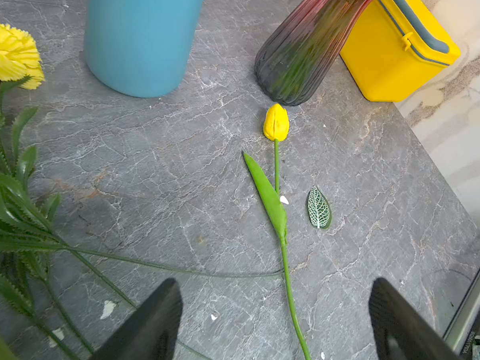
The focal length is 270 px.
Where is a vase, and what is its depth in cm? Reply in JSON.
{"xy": [299, 51], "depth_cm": 34.4}
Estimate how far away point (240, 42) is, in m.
0.43
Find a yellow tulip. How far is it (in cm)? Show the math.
Pixel: (278, 121)
Edges: (273, 140), (281, 106)
Apparent size = sqrt((281 - 273)^2 + (140 - 106)^2) = 35 px
Real size ≈ 4.3 cm
Distance from the camera = focal length * real size / apparent size = 270 * 4.3 / 35 = 33.2 cm
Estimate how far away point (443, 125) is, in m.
0.62
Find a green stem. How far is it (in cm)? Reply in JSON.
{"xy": [65, 315], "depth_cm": 17.5}
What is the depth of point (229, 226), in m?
0.27
